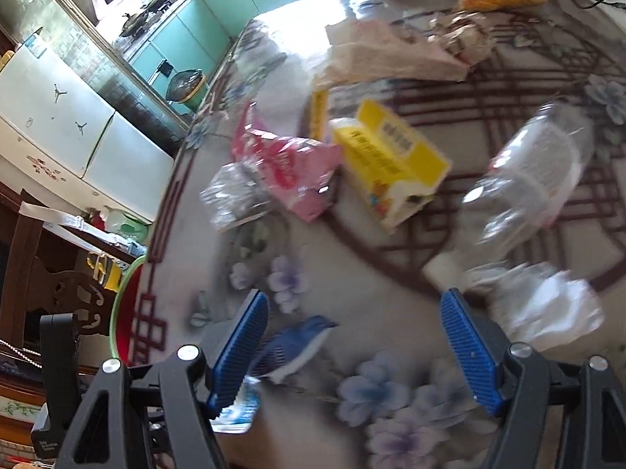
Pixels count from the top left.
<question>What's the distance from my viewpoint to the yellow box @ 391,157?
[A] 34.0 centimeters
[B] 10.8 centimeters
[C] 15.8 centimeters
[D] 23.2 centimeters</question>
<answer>D</answer>
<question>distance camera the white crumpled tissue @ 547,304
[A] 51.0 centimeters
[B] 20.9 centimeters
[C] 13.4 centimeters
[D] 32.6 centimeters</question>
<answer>C</answer>
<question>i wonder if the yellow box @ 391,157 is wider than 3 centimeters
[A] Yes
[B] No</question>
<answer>A</answer>
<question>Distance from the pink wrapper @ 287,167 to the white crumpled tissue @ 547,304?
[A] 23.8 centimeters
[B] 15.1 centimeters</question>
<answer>A</answer>
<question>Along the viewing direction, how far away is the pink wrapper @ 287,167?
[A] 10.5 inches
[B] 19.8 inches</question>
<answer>A</answer>
